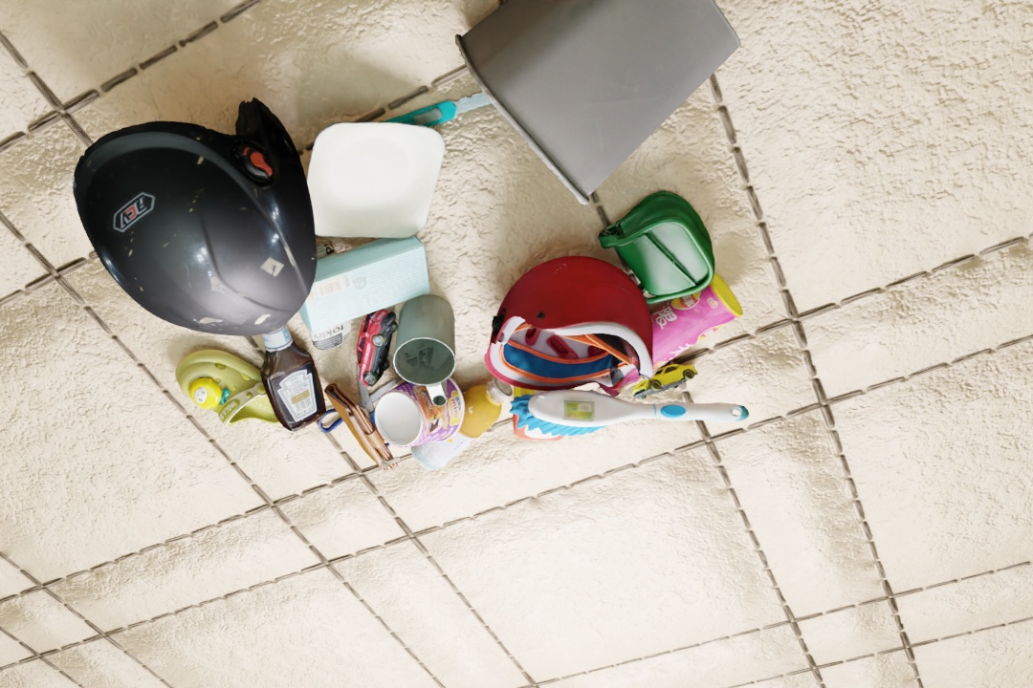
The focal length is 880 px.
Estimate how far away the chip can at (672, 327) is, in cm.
120.6
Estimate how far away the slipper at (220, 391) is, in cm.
129.8
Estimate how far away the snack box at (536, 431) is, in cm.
129.8
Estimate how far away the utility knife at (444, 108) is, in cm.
105.0
